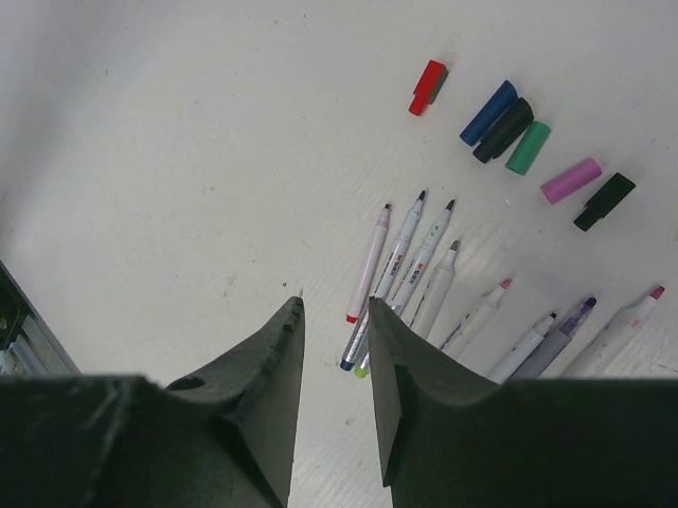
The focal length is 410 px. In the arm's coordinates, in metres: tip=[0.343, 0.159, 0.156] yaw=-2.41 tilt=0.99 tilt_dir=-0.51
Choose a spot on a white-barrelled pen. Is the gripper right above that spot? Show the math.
White-barrelled pen: at (436, 290)
Going straight down, the gripper lands at: (425, 290)
Offset right in the image ~ 0.008 m
Offset up in the image ~ 0.000 m
Image right, in the arm's axes = (cos(yaw), sin(yaw)) = (cos(-2.41), sin(-2.41)) = (-0.744, -0.668)
Image up, in the arm's axes = (-sin(yaw), cos(yaw)) = (0.668, -0.744)
Move = offset right * image right + offset up * image up = 0.008 * (-0.744, -0.668) + 0.000 * (0.668, -0.744) = (-0.006, -0.005) m
New position = tip + move = (0.343, 0.159) + (-0.006, -0.005) = (0.337, 0.154) m
Length of the move = sqrt((-0.006)**2 + (-0.005)**2) = 0.008 m
Lined up (within 0.02 m)? 0.008 < 0.02, so yes
